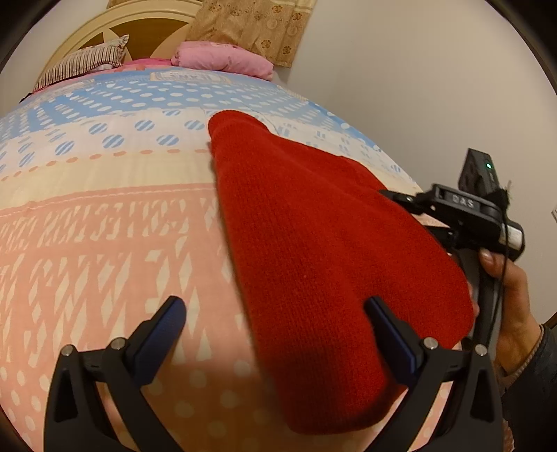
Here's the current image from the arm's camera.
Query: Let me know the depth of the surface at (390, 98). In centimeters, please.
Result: approx. 110.3 centimeters
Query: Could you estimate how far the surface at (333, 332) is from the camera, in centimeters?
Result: approx. 8.7 centimeters
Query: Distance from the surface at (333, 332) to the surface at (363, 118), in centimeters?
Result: approx. 175.8 centimeters
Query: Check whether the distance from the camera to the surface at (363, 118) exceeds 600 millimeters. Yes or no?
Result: yes
